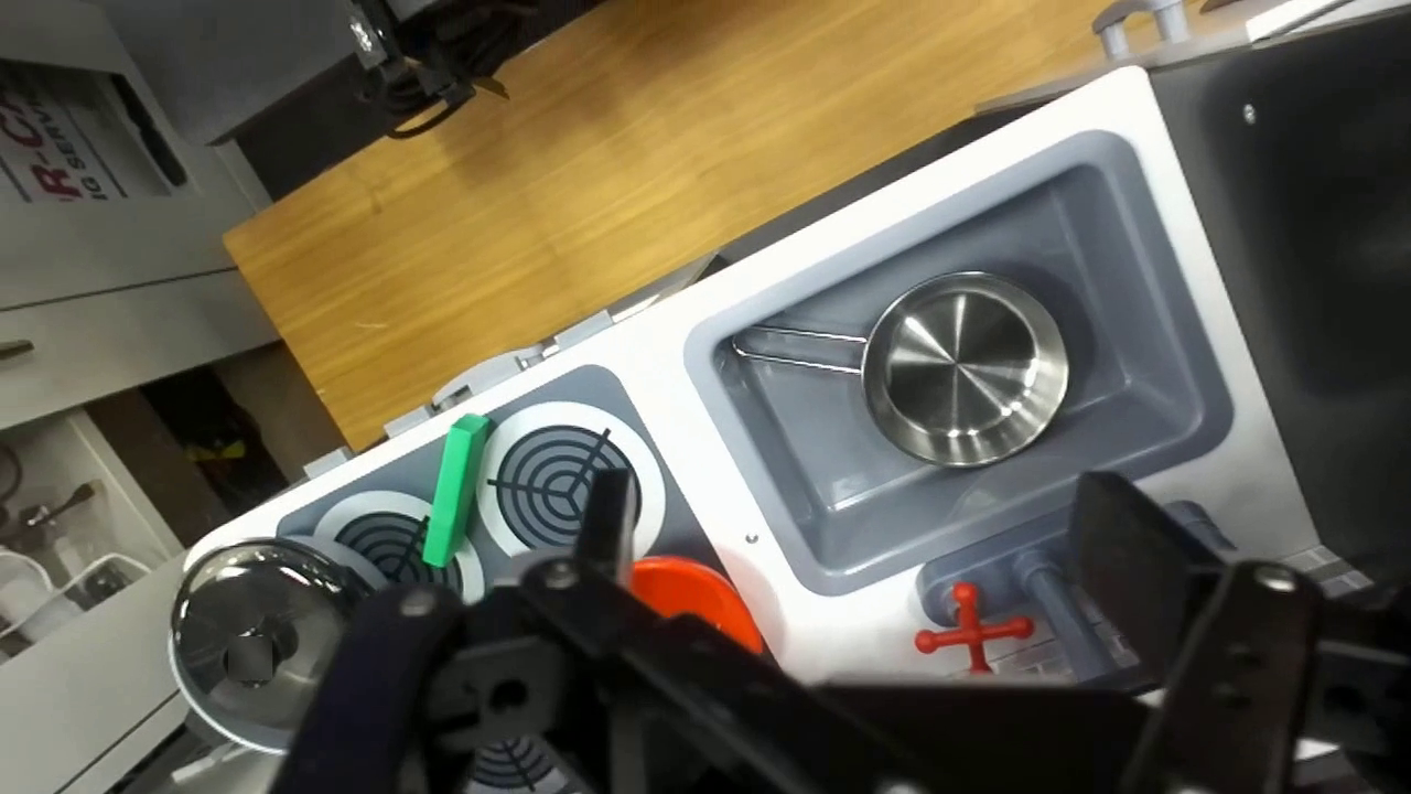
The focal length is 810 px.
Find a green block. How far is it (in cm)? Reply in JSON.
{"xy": [458, 478], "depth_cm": 46.6}
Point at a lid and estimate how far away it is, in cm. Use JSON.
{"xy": [267, 599], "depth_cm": 43.8}
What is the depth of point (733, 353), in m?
0.499
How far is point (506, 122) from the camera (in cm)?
93.1
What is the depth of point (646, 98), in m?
0.906
